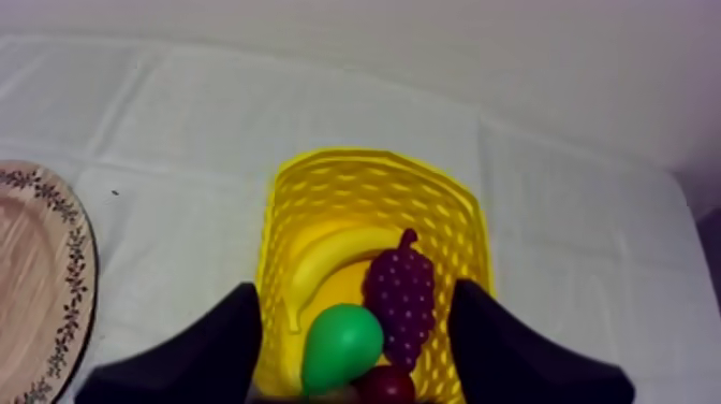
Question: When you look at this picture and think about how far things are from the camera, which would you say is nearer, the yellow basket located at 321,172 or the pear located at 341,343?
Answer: The pear

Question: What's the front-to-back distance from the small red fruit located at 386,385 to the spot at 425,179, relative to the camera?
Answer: ~76mm

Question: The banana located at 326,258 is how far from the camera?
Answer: ~358mm

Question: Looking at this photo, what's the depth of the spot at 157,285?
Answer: ~334mm

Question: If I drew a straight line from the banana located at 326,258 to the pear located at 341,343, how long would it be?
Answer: ~91mm

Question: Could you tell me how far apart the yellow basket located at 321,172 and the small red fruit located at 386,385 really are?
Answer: ~175mm

